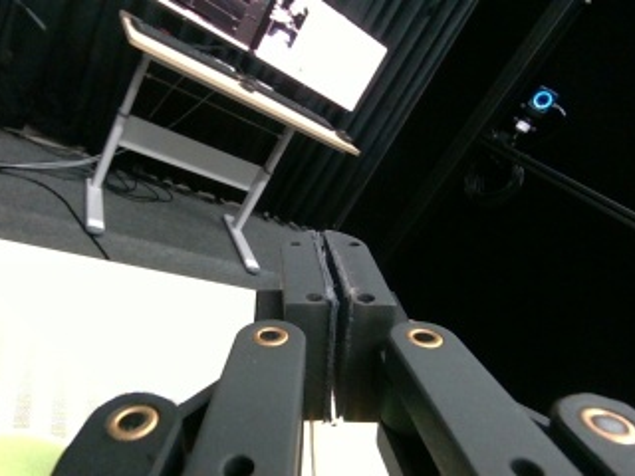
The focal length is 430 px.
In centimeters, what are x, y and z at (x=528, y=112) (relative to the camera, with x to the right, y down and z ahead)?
(75.2, -45.1, 160.1)

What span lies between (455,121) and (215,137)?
119.9cm

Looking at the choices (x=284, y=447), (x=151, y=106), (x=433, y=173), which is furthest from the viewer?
(x=151, y=106)

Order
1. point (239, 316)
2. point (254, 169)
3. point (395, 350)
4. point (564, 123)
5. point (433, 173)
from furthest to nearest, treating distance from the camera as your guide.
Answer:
point (254, 169), point (433, 173), point (564, 123), point (239, 316), point (395, 350)

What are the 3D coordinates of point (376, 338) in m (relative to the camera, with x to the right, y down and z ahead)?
(0.011, 0.019, 0.081)

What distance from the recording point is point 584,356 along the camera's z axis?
53.45 inches

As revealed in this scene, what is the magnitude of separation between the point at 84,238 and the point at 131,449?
1771 millimetres

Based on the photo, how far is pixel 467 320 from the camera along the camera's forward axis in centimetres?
167.8

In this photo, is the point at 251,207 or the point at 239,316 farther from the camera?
the point at 251,207

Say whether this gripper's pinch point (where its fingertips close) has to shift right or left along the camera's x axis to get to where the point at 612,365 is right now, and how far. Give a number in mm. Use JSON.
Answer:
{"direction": "right", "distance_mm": 842}

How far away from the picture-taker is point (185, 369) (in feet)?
1.28

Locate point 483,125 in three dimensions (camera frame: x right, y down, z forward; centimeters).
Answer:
(61.0, -41.6, 164.9)

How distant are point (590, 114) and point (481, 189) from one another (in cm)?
42.1

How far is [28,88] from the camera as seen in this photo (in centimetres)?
185.6

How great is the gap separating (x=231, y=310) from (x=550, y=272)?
1.30m

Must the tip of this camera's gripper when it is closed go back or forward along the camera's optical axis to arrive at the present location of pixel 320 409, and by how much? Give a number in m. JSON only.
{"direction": "back", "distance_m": 0.028}

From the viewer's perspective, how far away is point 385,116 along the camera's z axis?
2.71 metres

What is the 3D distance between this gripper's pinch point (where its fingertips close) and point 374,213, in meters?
1.67

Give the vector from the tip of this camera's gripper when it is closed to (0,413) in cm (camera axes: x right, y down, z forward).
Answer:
(-20.9, 10.9, 15.2)

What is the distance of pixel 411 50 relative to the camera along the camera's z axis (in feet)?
8.38

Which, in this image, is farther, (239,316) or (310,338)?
(239,316)

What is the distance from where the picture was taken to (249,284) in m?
1.97

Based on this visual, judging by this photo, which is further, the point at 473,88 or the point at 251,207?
the point at 251,207

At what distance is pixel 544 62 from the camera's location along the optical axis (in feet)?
5.31

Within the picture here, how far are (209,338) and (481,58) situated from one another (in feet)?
4.97

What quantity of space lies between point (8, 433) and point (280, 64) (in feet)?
6.51

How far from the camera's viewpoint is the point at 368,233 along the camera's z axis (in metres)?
1.81
